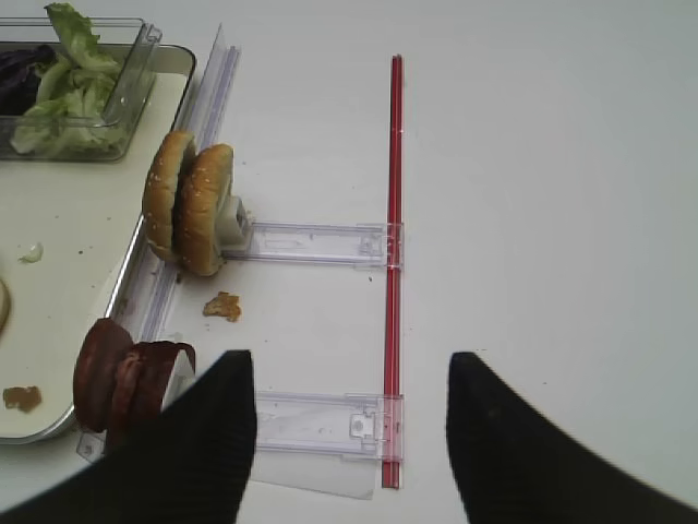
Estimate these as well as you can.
distance from the spot at pixel column 465, row 408 to the crumb at column 221, row 306? No need to be exact.

The actual distance between the spot at pixel column 465, row 408 and the crumb at column 221, row 306 is close to 293 millimetres.

Taking 650 millimetres as the threshold, is the crumb at column 221, row 306 beyond it from the camera?

no

Please tell me the depth of the patties at column 121, row 376 as seen from the camera. No need to be exact.

Looking through the camera, the patties at column 121, row 376 are about 283 millimetres away.

Checking: how far is the spot at pixel column 670, row 332 from the patties at column 121, row 376? No need to be exact.

distance from the spot at pixel column 670, row 332 to the patties at column 121, row 376 is roughly 344 millimetres

Work out which of the spot at pixel column 76, row 181 and the spot at pixel column 498, row 384 is closer to the camera.

For the spot at pixel column 76, row 181 versus the spot at pixel column 498, row 384, closer to the camera is the spot at pixel column 498, row 384.

Say which is more distant from the camera: the spot at pixel column 465, row 408 or the spot at pixel column 291, row 129.

Between the spot at pixel column 465, row 408 and the spot at pixel column 291, row 129, the greater distance from the camera belongs to the spot at pixel column 291, row 129.

Which of the spot at pixel column 670, row 332 or the spot at pixel column 293, row 183 is the shorter distance from the camera?

Of the spot at pixel column 293, row 183 and the spot at pixel column 670, row 332, the one nearer the lens is the spot at pixel column 670, row 332.

Please estimate how far the spot at pixel column 293, row 183 lies from the spot at pixel column 498, row 384. No need to be exact.

The straight-line distance between the spot at pixel column 293, row 183 and the spot at pixel column 498, row 384 is 355 millimetres.

